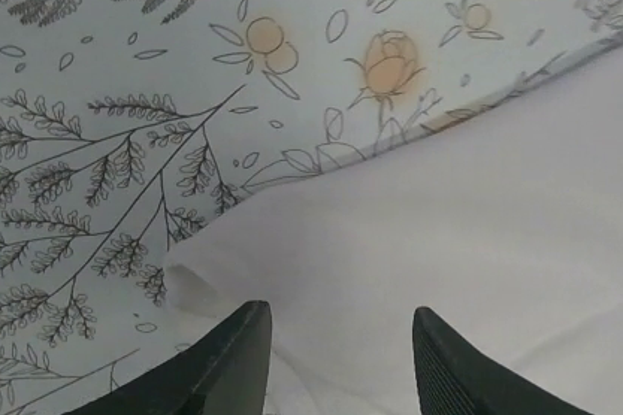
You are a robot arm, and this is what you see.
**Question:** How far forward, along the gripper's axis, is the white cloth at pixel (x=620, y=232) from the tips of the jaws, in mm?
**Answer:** 60

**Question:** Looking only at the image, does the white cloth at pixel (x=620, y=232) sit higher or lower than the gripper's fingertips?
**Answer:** higher

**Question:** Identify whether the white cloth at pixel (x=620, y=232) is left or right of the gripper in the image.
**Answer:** right

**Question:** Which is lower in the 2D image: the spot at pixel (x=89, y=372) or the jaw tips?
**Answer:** the spot at pixel (x=89, y=372)

